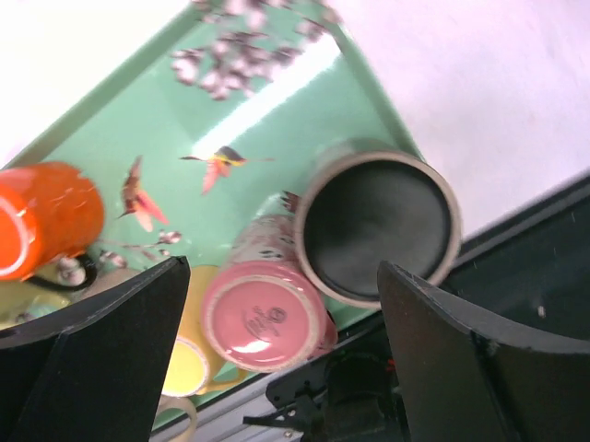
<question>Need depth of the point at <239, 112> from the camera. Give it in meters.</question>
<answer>Somewhere near 0.314 m.</answer>
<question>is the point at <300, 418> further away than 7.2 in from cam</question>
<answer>yes</answer>
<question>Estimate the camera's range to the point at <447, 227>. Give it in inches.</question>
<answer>It's about 8.6 in away.</answer>
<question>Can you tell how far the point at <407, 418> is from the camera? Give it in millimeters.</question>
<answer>About 111 mm from the camera.</answer>
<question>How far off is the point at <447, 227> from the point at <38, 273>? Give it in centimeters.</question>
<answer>I'd say 37.2 cm.</answer>
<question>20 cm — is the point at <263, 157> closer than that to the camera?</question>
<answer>no</answer>
